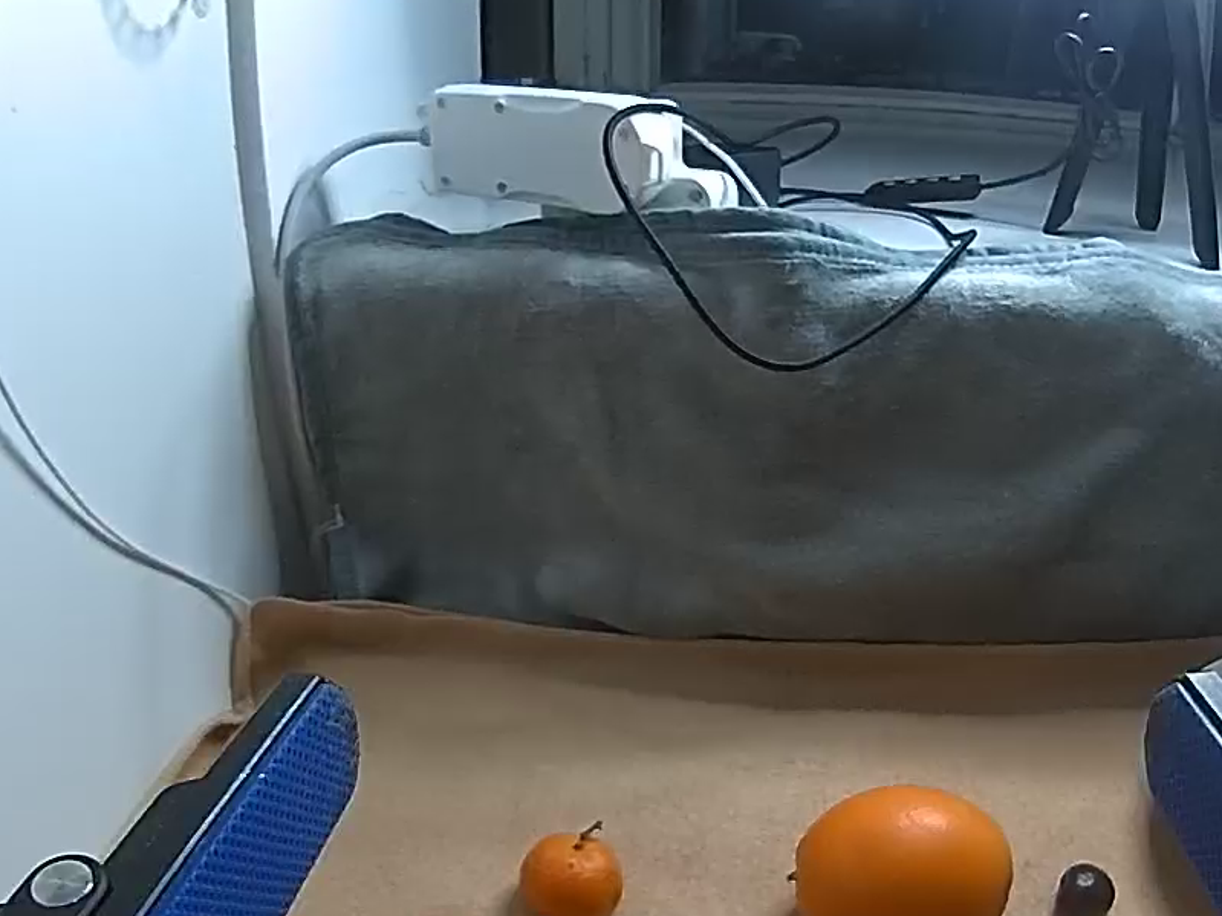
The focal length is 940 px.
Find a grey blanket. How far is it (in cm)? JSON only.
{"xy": [1097, 444], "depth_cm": 38.2}
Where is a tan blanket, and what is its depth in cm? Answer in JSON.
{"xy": [867, 719], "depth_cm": 40.4}
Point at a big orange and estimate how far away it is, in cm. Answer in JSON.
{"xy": [903, 872], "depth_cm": 27.5}
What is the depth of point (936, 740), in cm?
39.3
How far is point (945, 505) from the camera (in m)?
0.395
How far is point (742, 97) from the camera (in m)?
1.119
